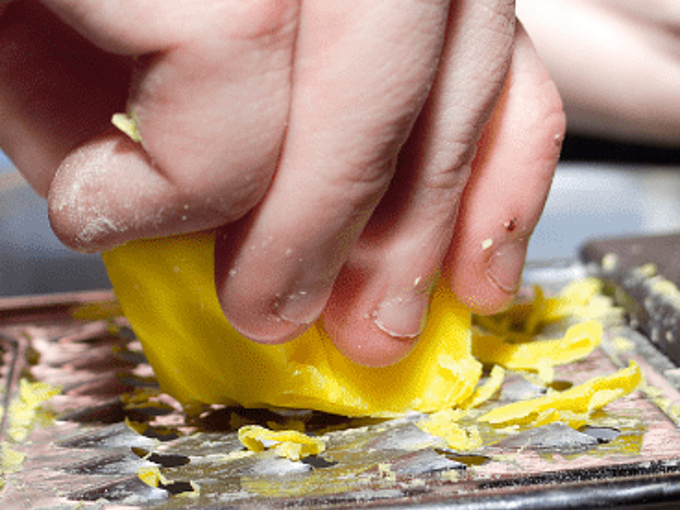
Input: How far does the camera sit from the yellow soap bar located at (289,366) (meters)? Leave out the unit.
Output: 0.322
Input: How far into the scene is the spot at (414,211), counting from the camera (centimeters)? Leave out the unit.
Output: 30.6
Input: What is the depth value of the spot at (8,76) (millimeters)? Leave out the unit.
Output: 322
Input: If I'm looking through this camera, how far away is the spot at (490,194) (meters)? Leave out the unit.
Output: 0.317
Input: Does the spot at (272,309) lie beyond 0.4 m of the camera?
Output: No.
